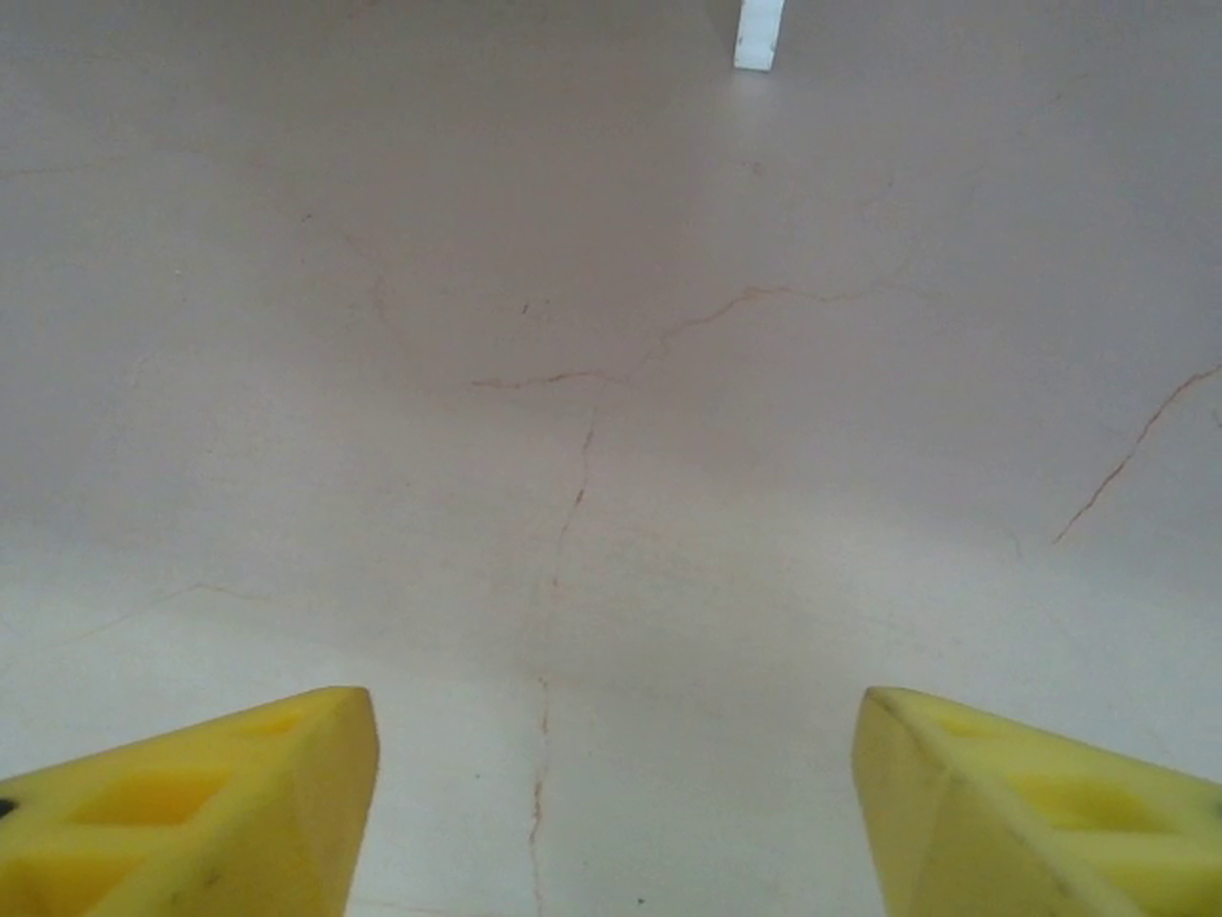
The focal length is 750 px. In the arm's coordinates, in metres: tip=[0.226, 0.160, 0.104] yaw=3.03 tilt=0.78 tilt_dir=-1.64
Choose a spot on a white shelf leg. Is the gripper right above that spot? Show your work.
White shelf leg: at (757, 35)
Going straight down, the gripper lands at: (629, 714)
Error right in the picture ~ 0.038 m
Error up in the picture ~ 0.191 m
Picture right, in the arm's axes = (cos(yaw), sin(yaw)) = (cos(3.03), sin(3.03)) = (-0.994, 0.111)
Picture up, in the arm's axes = (-sin(yaw), cos(yaw)) = (-0.111, -0.994)
Move = error right * picture right + error up * picture up = 0.038 * (-0.994, 0.111) + 0.191 * (-0.111, -0.994) = (-0.059, -0.186) m
Target = tip + move = (0.226, 0.160) + (-0.059, -0.186) = (0.167, -0.026) m
Length of the move = sqrt((-0.059)**2 + (-0.186)**2) = 0.195 m
Lined up (within 0.02 m)? 0.195 >= 0.02, so no
